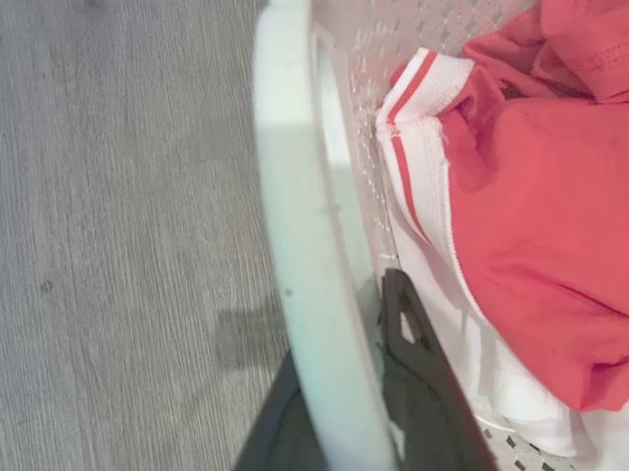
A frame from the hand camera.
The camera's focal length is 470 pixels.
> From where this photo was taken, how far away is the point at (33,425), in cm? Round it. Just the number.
41
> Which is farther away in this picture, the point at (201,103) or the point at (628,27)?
point at (201,103)
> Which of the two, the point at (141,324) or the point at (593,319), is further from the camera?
point at (141,324)
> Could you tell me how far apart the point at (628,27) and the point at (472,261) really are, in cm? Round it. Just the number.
9
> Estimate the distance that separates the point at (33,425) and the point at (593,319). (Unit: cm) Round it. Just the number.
44
